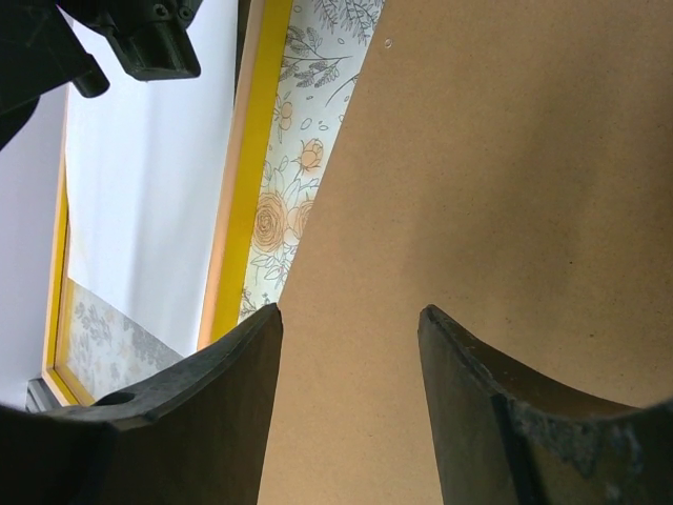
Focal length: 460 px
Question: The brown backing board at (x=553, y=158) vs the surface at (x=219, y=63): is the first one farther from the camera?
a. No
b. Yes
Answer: a.

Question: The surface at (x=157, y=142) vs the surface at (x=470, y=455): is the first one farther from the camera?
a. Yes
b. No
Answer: a.

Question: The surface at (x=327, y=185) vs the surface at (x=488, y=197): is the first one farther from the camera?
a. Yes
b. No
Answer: a.

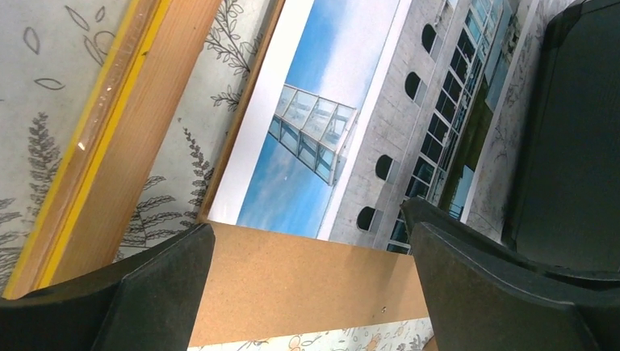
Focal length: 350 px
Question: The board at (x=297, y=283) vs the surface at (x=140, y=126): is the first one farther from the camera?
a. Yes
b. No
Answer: a.

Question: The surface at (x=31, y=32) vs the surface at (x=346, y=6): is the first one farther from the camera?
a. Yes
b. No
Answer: b.

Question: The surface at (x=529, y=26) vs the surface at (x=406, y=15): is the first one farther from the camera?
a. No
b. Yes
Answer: b.

